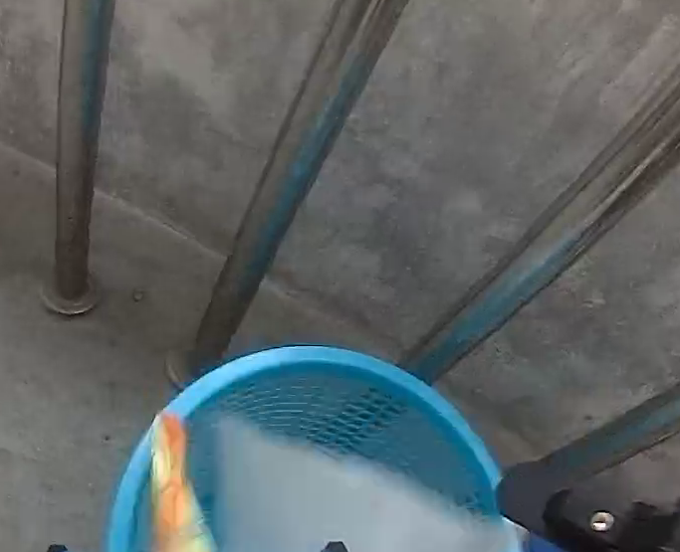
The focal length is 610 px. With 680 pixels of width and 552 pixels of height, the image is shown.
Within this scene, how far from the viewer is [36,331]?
53.7cm

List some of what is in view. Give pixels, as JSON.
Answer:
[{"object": "translucent white plastic sheet", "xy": [345, 514]}]

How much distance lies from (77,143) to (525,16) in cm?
32.3

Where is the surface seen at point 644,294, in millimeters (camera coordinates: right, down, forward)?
(266, 2, 488)

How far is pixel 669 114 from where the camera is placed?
0.249 metres

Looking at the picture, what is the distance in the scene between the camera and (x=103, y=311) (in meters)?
0.577

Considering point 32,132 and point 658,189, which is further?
point 32,132

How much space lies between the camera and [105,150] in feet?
1.979

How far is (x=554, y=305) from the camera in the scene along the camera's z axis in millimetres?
537

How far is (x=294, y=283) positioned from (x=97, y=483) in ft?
0.929

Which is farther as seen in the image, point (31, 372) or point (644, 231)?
point (31, 372)

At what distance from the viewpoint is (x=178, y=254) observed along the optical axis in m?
0.651

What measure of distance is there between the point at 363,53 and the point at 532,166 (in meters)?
0.218

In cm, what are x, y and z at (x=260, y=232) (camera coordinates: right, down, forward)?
(-5.1, -2.9, 39.5)

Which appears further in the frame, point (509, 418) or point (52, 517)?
point (509, 418)

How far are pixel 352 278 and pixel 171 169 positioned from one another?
21.0 cm

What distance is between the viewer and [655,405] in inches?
14.98

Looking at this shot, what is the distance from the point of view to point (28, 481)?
45.4 centimetres
